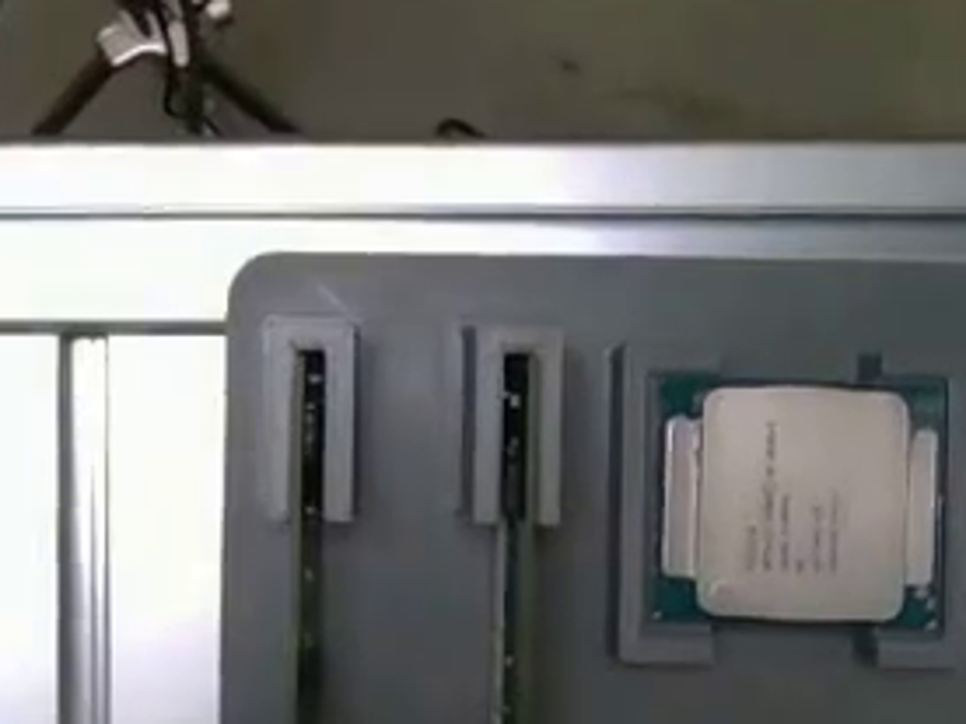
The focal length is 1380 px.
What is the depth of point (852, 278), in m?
0.261
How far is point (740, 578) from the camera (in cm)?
24.8
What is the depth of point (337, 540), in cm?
26.0
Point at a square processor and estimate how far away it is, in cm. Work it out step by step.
Pixel: (796, 498)
Opposite edges: (655, 499), (938, 507)
Apparent size = √((938 - 655)² + (507 - 499)²) = 283 px
True size ≈ 5.1 cm
Distance from the camera = focal length × true size / apparent size = 1380 × 5.1 / 283 = 24.9 cm
